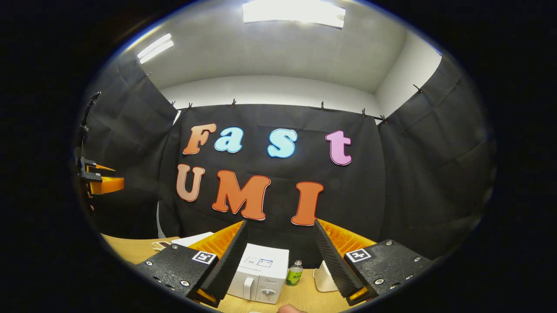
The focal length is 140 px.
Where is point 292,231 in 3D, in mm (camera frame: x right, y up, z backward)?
(72, -455, -680)

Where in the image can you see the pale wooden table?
[130, 249]

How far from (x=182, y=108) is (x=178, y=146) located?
1.903ft

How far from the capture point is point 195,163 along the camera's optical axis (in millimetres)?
853

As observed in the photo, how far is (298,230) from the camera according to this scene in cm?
68.0

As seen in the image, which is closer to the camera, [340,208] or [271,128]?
[340,208]

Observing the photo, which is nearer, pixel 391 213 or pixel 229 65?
pixel 391 213

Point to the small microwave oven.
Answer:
(261, 278)

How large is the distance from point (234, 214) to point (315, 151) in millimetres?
647

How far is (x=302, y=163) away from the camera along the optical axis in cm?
80.2

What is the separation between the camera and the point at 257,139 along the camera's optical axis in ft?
2.92

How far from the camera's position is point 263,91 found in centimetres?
185.0

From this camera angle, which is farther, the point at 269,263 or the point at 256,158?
the point at 256,158

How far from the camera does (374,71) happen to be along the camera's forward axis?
4.366ft

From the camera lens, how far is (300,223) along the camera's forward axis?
692mm

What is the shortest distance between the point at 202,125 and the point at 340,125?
107.7cm

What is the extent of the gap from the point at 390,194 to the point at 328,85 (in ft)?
6.73

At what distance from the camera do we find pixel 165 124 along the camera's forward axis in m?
0.92

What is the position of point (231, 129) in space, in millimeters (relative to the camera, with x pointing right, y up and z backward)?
(-350, 247, -939)
